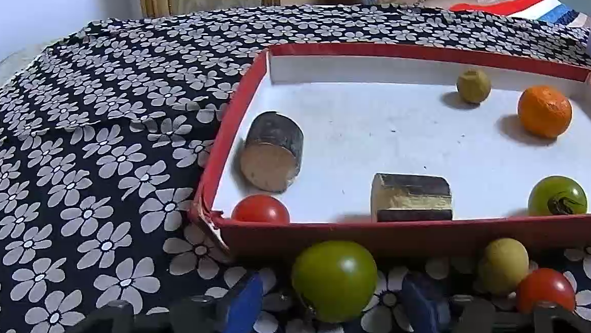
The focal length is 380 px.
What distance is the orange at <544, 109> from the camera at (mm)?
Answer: 246
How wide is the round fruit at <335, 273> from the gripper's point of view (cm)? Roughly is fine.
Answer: 3
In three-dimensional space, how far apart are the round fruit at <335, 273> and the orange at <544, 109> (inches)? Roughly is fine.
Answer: 8
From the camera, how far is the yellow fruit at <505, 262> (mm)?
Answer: 153
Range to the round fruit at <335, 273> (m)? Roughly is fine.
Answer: 0.14
